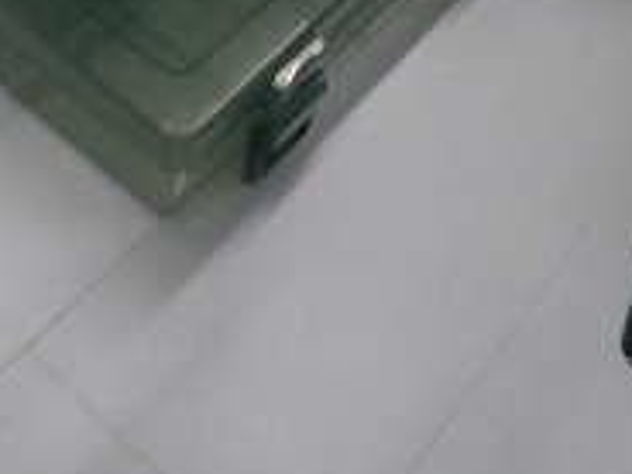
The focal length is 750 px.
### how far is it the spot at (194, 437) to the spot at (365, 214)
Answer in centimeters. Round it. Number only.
8

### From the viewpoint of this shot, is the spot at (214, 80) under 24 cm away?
yes

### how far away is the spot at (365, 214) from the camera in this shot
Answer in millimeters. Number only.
221

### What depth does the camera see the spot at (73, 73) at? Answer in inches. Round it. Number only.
7

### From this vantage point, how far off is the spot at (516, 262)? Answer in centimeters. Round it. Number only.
23

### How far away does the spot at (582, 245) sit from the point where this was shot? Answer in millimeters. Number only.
236

